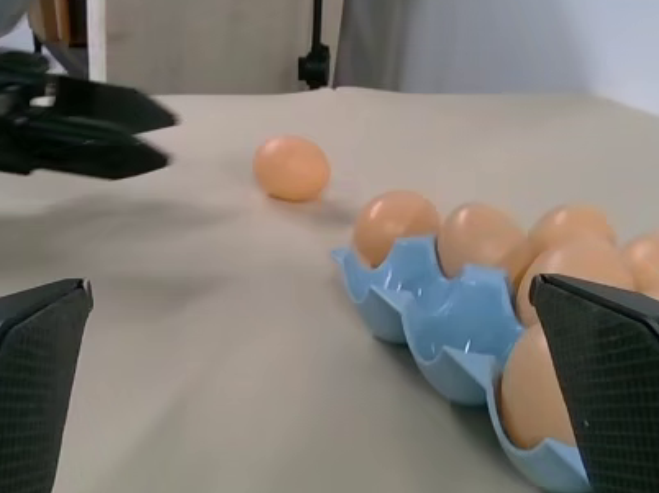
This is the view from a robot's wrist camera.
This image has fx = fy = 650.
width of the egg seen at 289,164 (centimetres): 4.9
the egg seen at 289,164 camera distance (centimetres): 41.4
